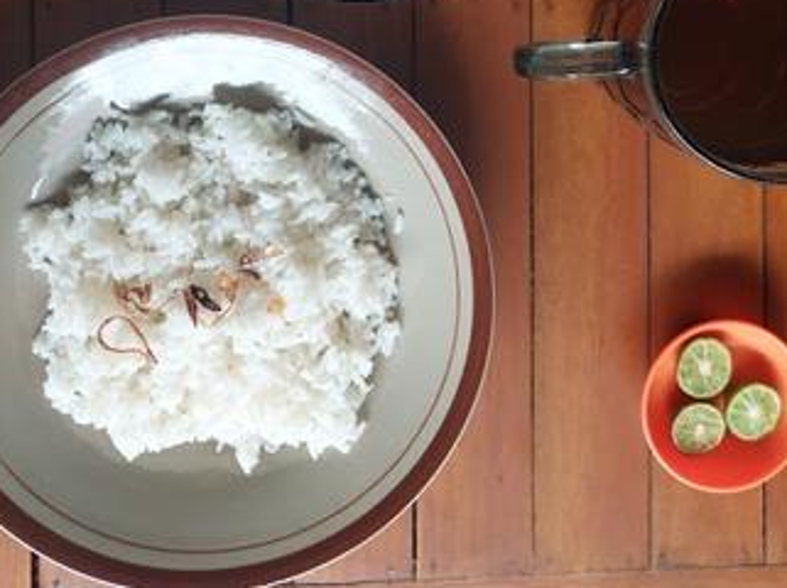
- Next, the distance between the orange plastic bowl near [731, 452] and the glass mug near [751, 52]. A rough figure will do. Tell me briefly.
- 16 centimeters or so.
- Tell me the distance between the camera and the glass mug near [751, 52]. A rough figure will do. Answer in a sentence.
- Its depth is about 72 centimeters.
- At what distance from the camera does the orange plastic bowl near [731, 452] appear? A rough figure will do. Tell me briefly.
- Estimated at 76 centimeters.
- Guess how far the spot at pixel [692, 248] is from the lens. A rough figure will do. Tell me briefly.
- Roughly 77 centimeters from the viewpoint.
